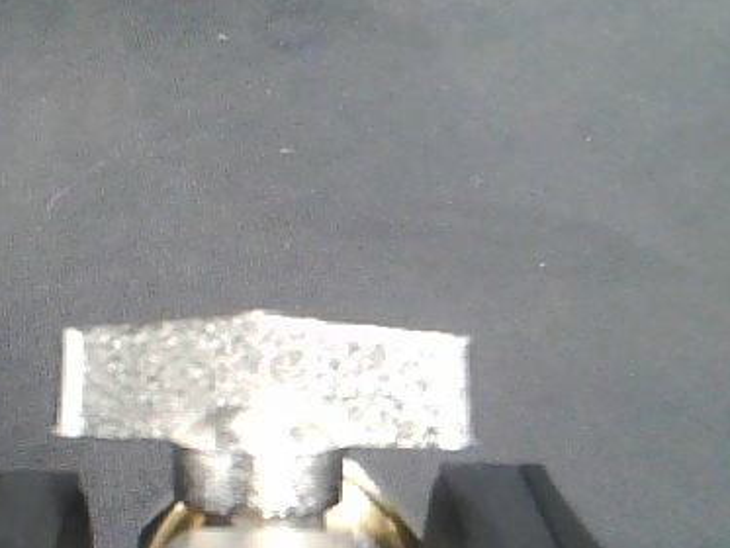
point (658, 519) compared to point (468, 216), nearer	point (658, 519)
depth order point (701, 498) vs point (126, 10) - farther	point (126, 10)
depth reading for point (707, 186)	63.8 centimetres
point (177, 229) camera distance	57.8 centimetres
